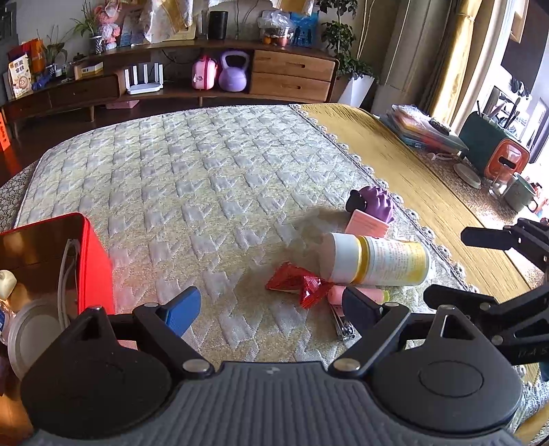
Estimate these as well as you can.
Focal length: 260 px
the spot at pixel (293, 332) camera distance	0.198m
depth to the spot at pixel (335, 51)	1.388m
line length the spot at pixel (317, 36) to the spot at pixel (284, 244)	1.796m
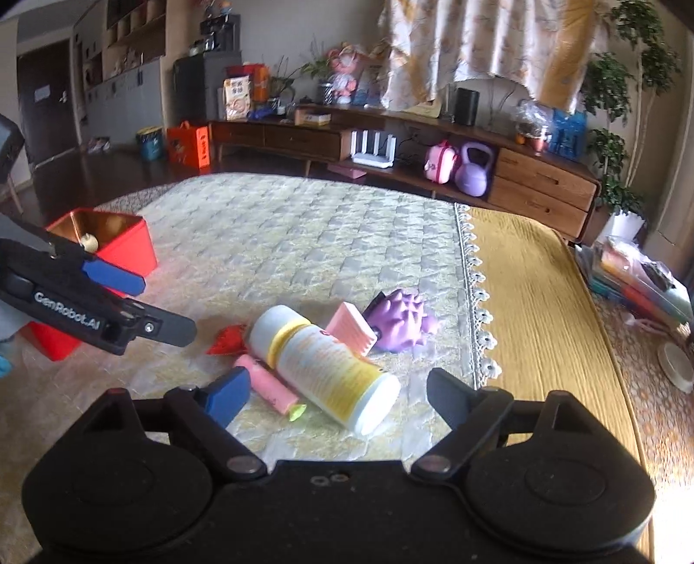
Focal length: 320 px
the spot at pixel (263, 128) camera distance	1.849m
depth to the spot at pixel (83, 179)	2.217m
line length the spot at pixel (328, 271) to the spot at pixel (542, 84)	1.633m
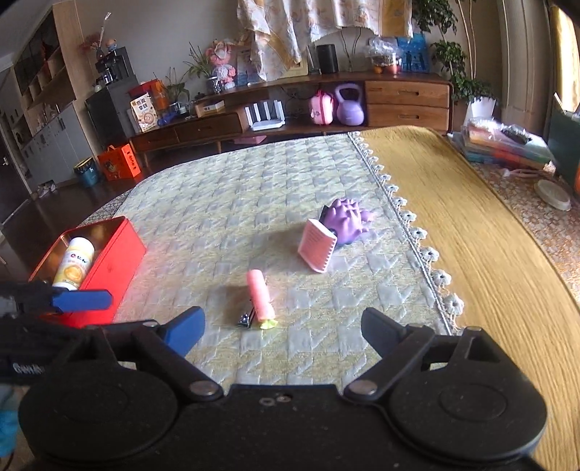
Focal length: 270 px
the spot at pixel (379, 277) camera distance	0.258m
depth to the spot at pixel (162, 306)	0.283m
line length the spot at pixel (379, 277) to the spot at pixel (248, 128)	1.784m
